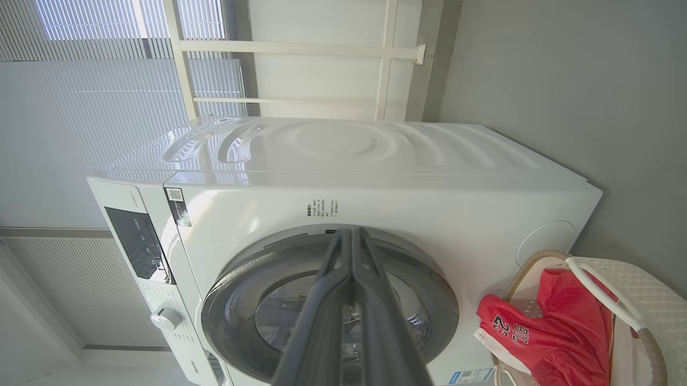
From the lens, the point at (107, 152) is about 111.9 centimetres away.
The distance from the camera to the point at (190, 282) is 45.3 centimetres.
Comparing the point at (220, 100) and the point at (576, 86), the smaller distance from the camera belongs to the point at (576, 86).
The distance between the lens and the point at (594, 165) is 41.6 centimetres.
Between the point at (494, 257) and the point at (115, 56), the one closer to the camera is the point at (494, 257).
